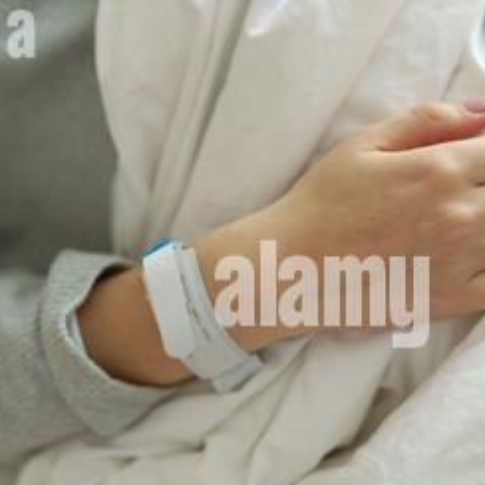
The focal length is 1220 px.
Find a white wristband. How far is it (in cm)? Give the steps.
Position in the image: (191, 319)
Endpoints: (154, 247), (233, 388)
Size in pixels = sqrt((233 - 154)^2 + (388 - 247)^2) = 162 px
Real size ≈ 6.3 cm
Depth = focal length * real size / size in pixels = 1220 * 6.3 / 162 = 47.4 cm
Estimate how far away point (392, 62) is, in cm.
46.6
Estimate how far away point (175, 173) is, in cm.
48.8
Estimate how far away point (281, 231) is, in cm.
46.8
